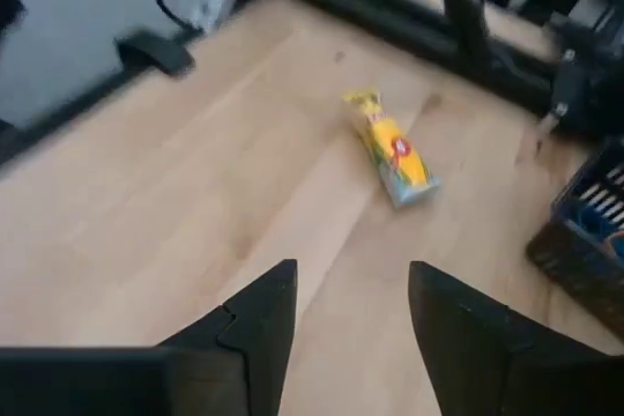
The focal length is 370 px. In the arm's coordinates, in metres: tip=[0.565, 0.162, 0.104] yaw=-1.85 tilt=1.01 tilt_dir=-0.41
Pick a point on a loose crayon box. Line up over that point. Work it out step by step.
Loose crayon box: pixel (390, 163)
Spot straight below the gripper: (304, 365)
Offset right in the image ≈ 0.052 m
Offset up in the image ≈ 0.130 m
Image right, in the arm's axes = (cos(yaw), sin(yaw)) = (cos(-1.85), sin(-1.85)) = (-0.276, -0.961)
Image up, in the arm's axes = (-sin(yaw), cos(yaw)) = (0.961, -0.276)
Move = offset right * image right + offset up * image up = 0.052 * (-0.276, -0.961) + 0.130 * (0.961, -0.276) = (0.111, -0.086) m
Target = tip + move = (0.565, 0.162) + (0.111, -0.086) = (0.676, 0.076) m
Distance to move = sqrt(0.111^2 + (-0.086)^2) = 0.140 m
Lined up to begin with (within 0.02 m)? 0.140 >= 0.02, so no
